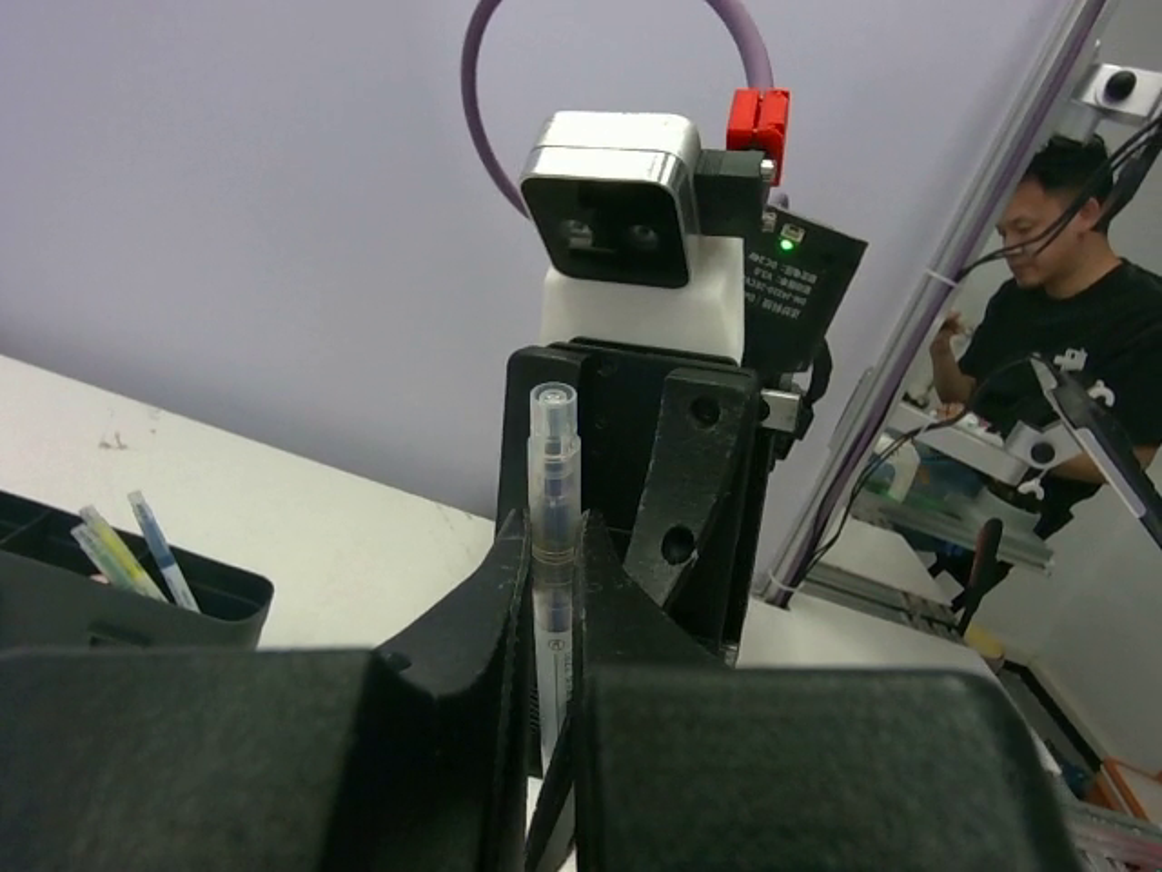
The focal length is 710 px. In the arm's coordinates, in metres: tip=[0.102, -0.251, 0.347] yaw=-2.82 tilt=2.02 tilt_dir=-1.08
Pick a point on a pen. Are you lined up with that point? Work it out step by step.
Pen: at (91, 516)
Spot straight below the gripper: below the picture
Gap right in the picture ≈ -0.226 m
Gap up in the picture ≈ 0.235 m
Picture right, in the arm's axes = (cos(yaw), sin(yaw)) = (cos(-2.82), sin(-2.82)) = (-0.949, -0.316)
Picture up, in the arm's axes = (-sin(yaw), cos(yaw)) = (0.316, -0.949)
Move = gap right * picture right + gap up * picture up = -0.226 * (-0.949, -0.316) + 0.235 * (0.316, -0.949) = (0.289, -0.152) m
Target = tip + move = (0.102, -0.251) + (0.289, -0.152) = (0.391, -0.403) m
Length of the move = sqrt(0.289^2 + (-0.152)^2) = 0.327 m
Lined up (within 0.02 m)? 0.327 >= 0.02, so no
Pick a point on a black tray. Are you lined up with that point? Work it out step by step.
Black tray: at (55, 607)
Spot straight below the gripper: below the picture
Gap right in the picture ≈ -0.238 m
Gap up in the picture ≈ 0.230 m
Picture right, in the arm's axes = (cos(yaw), sin(yaw)) = (cos(-2.82), sin(-2.82)) = (-0.949, -0.316)
Picture up, in the arm's axes = (-sin(yaw), cos(yaw)) = (0.316, -0.949)
Move = gap right * picture right + gap up * picture up = -0.238 * (-0.949, -0.316) + 0.230 * (0.316, -0.949) = (0.299, -0.143) m
Target = tip + move = (0.102, -0.251) + (0.299, -0.143) = (0.401, -0.394) m
Length of the move = sqrt(0.299^2 + (-0.143)^2) = 0.331 m
Lined up (within 0.02 m)? 0.331 >= 0.02, so no
